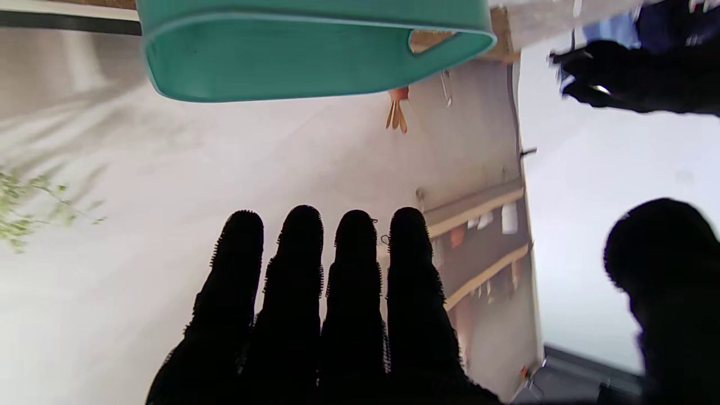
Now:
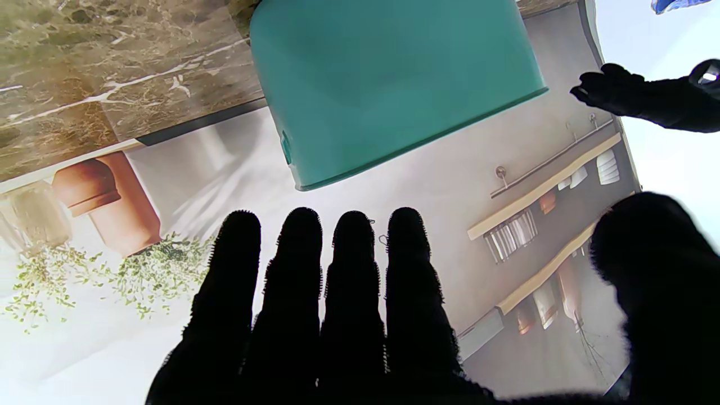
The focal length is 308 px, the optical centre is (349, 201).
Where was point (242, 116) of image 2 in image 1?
[134, 37]
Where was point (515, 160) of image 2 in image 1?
[434, 186]
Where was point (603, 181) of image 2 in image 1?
[504, 229]
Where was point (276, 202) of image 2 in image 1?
[158, 158]
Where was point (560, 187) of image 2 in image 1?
[469, 224]
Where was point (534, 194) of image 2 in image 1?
[446, 224]
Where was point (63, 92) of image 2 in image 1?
out of view
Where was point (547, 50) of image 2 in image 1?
[476, 97]
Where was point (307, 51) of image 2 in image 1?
out of view
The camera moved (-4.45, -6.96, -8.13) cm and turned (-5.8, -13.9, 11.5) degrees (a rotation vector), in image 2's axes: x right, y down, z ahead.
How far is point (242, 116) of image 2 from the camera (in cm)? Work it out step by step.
Match in image 1: (134, 37)
Lens distortion: small
Without the rotation = (134, 37) rotated by (5.8, 13.9, -11.5) degrees = (196, 57)
Disparity in y = 57 - 116 = -59 px
Pixels from centre = 57 - 201 = -144 px
Depth = (focal length * move down - pixels from centre * move ahead) / disparity = (308 * (-6.96) - (-144) * (-8.13)) / (-59) = (-2143.68 - 1170.72) / (-59) = -3314.4 / (-59) = 56.2 cm
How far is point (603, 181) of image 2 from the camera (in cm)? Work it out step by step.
Match in image 1: (504, 229)
Lens distortion: small
Without the rotation = (504, 229) rotated by (5.8, 13.9, -11.5) degrees = (613, 155)
Disparity in y = 155 - 181 = -26 px
Pixels from centre = 155 - 201 = -46 px
Depth = (focal length * move down - pixels from centre * move ahead) / disparity = (308 * (-6.96) - (-46) * (-8.13)) / (-26) = (-2143.68 - 373.98) / (-26) = -2517.66 / (-26) = 96.8 cm
